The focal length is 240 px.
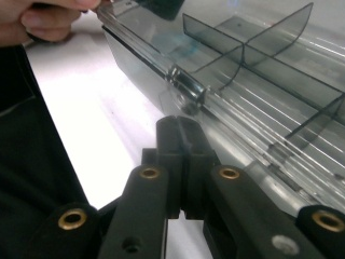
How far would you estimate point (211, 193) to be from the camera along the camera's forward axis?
68mm

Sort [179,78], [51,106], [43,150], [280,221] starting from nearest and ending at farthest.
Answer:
1. [280,221]
2. [179,78]
3. [51,106]
4. [43,150]

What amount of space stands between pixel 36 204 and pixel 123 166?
0.410 feet

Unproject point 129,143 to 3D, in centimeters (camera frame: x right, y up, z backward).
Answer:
(-2.7, -0.8, -14.0)

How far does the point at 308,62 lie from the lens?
0.522 ft

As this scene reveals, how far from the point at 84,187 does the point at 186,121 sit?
0.227ft

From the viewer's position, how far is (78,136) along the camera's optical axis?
0.494ft

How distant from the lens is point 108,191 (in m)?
0.12

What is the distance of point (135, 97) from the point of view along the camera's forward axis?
164 millimetres

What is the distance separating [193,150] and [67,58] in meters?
0.18

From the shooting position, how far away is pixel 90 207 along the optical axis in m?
0.06

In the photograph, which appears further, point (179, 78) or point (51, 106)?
point (51, 106)

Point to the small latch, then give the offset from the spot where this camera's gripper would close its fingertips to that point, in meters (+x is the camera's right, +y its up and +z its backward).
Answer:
(186, 85), offset (0.004, 0.024, 0.018)

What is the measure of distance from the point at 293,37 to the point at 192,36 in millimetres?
72

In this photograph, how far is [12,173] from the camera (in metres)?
0.21

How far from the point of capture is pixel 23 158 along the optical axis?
230 millimetres

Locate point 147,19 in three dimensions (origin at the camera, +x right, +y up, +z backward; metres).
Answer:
(-0.018, 0.079, -0.167)

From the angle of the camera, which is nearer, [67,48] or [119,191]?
[119,191]
